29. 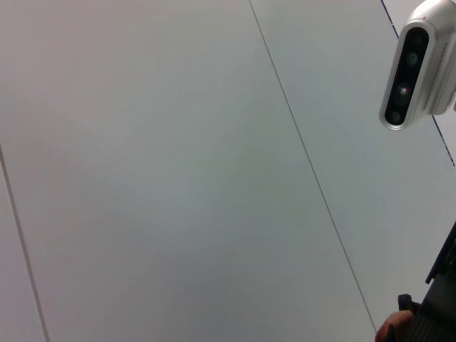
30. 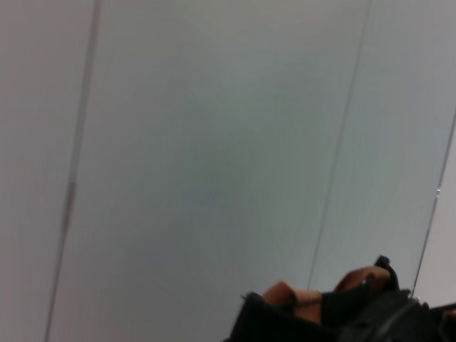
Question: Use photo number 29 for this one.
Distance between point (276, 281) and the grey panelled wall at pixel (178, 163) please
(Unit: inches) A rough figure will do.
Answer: 7

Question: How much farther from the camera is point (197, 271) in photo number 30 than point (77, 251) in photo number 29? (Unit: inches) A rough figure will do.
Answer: 3

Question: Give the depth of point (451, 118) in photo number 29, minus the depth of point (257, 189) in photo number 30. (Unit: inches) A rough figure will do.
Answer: 11

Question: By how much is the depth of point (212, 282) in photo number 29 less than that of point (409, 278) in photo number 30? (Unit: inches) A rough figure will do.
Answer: 16

